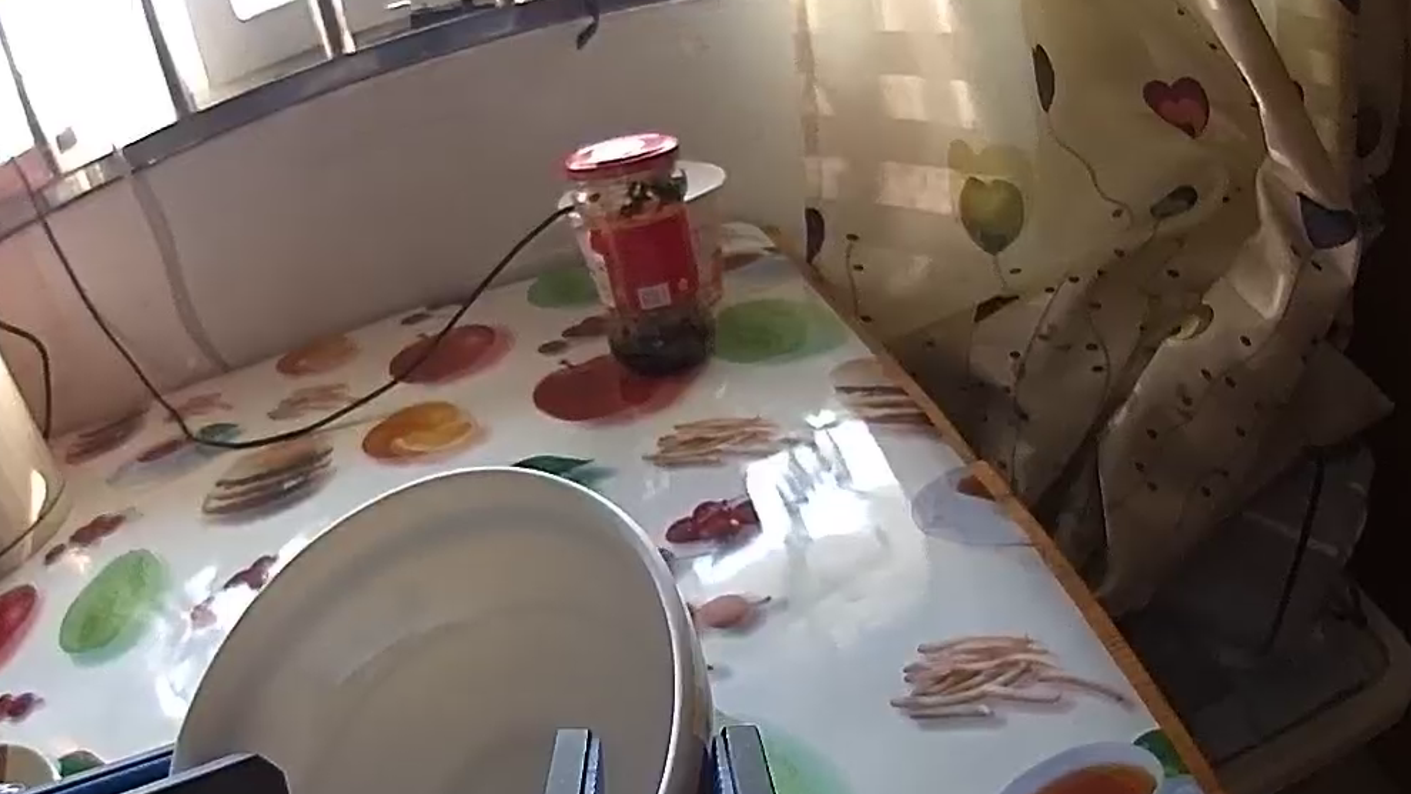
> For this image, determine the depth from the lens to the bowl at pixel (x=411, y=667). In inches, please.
Around 6.5 in.
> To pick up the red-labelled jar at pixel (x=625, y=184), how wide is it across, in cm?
roughly 6.2 cm
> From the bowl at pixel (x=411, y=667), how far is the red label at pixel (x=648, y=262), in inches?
It comes to 14.3 in.
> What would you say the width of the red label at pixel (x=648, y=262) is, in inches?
Something like 2.1 in.
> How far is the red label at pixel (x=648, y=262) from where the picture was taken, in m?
About 0.480 m.
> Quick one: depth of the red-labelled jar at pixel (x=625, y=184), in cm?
About 45.3 cm from the camera.
